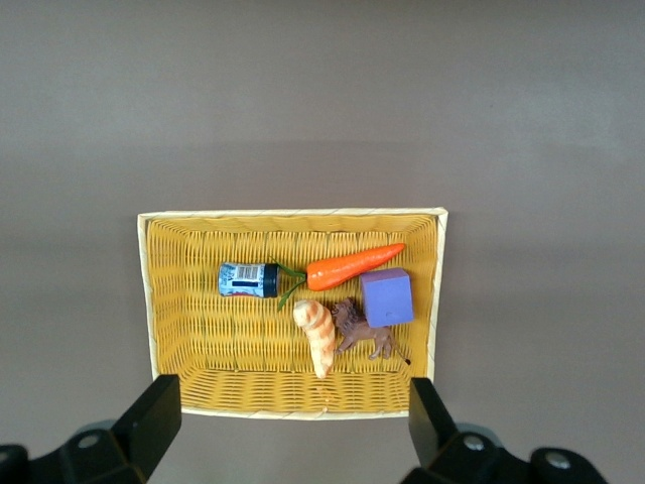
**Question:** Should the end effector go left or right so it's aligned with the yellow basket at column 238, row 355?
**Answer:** left

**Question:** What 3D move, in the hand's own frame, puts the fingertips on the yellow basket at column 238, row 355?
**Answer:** 0.112 metres to the left / 0.150 metres down / 0.392 metres forward

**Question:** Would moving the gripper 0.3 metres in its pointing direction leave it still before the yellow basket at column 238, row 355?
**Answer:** yes

